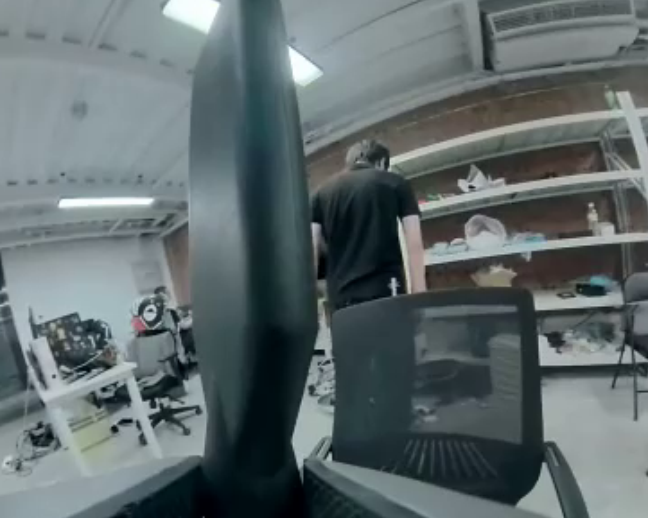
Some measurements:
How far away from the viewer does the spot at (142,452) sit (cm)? 146.4
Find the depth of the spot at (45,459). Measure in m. 1.179
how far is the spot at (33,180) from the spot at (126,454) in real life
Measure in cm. 340.6
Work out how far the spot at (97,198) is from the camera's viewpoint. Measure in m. 2.766
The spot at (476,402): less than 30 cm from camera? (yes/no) No
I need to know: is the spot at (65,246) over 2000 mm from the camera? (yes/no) Yes
